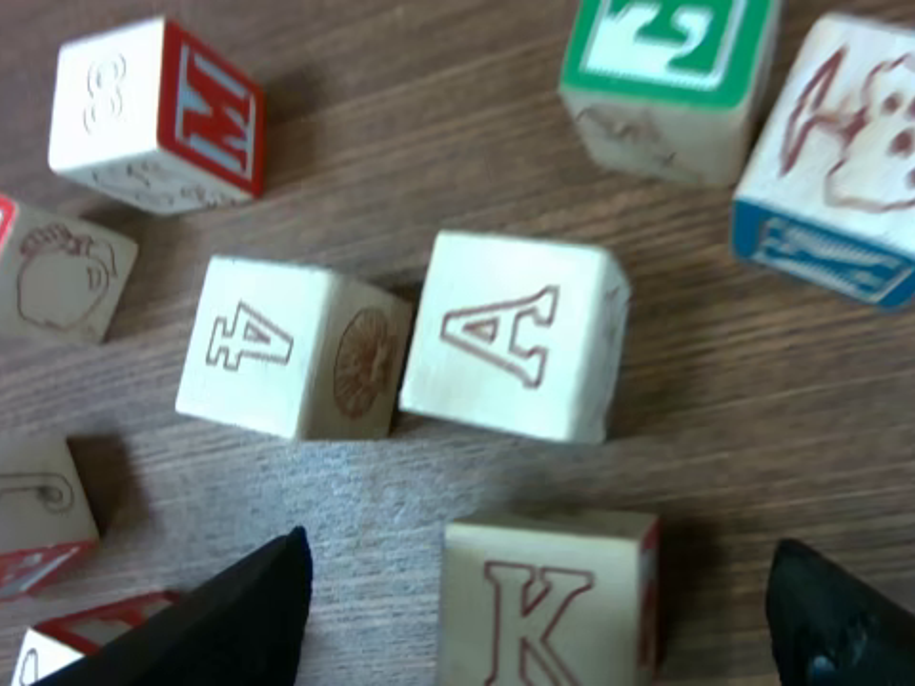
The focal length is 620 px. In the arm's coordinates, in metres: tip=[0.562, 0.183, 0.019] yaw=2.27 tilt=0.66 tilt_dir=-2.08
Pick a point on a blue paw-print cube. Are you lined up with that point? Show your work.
Blue paw-print cube: at (883, 155)
Where the gripper would land if lowered vertically: (538, 568)
Error right in the image: about 0.051 m
Error up in the image: about 0.059 m
Image right, in the arm's axes = (cos(yaw), sin(yaw)) = (cos(2.27), sin(2.27)) = (-0.644, 0.765)
Image up, in the arm's axes = (-sin(yaw), cos(yaw)) = (-0.765, -0.644)
Move = error right * image right + error up * image up = 0.051 * (-0.644, 0.765) + 0.059 * (-0.765, -0.644) = (-0.078, 0.001) m
Goal = tip + move = (0.562, 0.183) + (-0.078, 0.001) = (0.484, 0.184) m
Distance to move = sqrt((-0.078)^2 + 0.001^2) = 0.078 m
Lined up (within 0.02 m)? 0.078 >= 0.02, so no
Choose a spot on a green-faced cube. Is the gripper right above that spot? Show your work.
Green-faced cube: at (670, 69)
Where the gripper would land if lowered vertically: (538, 568)
Error right in the image: about 0.022 m
Error up in the image: about 0.078 m
Image right, in the arm's axes = (cos(yaw), sin(yaw)) = (cos(2.27), sin(2.27)) = (-0.644, 0.765)
Image up, in the arm's axes = (-sin(yaw), cos(yaw)) = (-0.765, -0.644)
Move = error right * image right + error up * image up = 0.022 * (-0.644, 0.765) + 0.078 * (-0.765, -0.644) = (-0.074, -0.033) m
Goal = tip + move = (0.562, 0.183) + (-0.074, -0.033) = (0.488, 0.150) m
Distance to move = sqrt((-0.074)^2 + (-0.033)^2) = 0.081 m
Lined up (within 0.02 m)? 0.081 >= 0.02, so no
